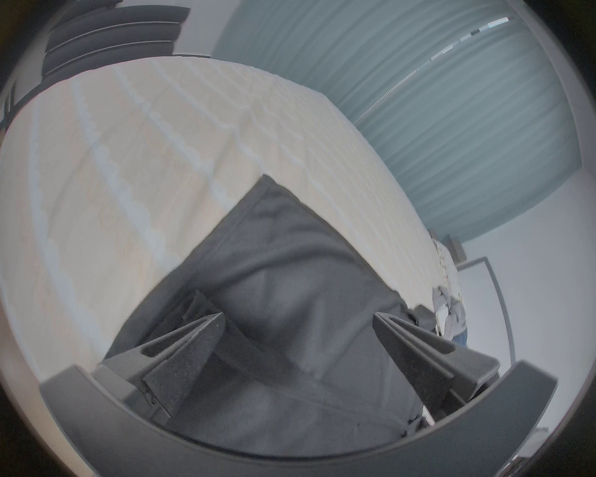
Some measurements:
Depth-wise, how much farther is the spot at (412, 184) than the spot at (156, 184), in cm? Number only.
110.1

Which is at a greater distance from the camera, the spot at (153, 179) or the spot at (237, 164)?
spot at (237, 164)

Depth to the spot at (228, 161), please. Give it in cm. Number only.
16.8

